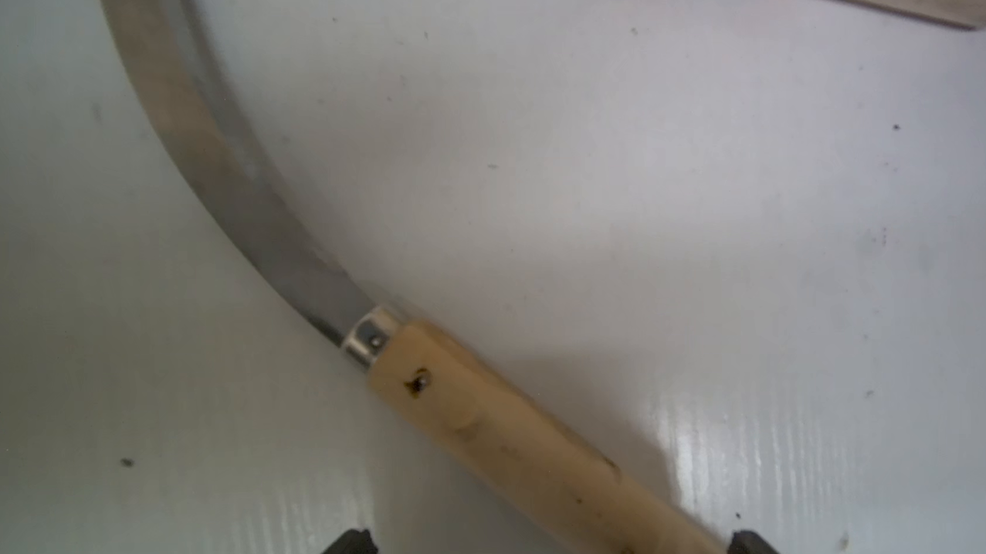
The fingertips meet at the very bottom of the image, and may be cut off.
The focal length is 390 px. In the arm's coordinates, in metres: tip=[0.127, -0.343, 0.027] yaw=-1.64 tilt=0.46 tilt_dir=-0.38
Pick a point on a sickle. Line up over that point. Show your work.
Sickle: at (629, 534)
Spot straight below the gripper: (542, 517)
Offset right in the image ≈ 0.017 m
Offset up in the image ≈ 0.006 m (measured parallel to the ground, though from here the point appears below the landing spot)
Image right, in the arm's axes = (cos(yaw), sin(yaw)) = (cos(-1.64), sin(-1.64)) = (-0.069, -0.998)
Image up, in the arm's axes = (-sin(yaw), cos(yaw)) = (0.998, -0.069)
Move = offset right · image right + offset up · image up = 0.017 · (-0.069, -0.998) + 0.006 · (0.998, -0.069) = (0.005, -0.017) m
Target = tip + move = (0.127, -0.343) + (0.005, -0.017) = (0.132, -0.360) m
Distance to move = √(0.005² + (-0.017)²) = 0.018 m
Already lined up (within 0.02 m)? 0.018 < 0.02, so yes
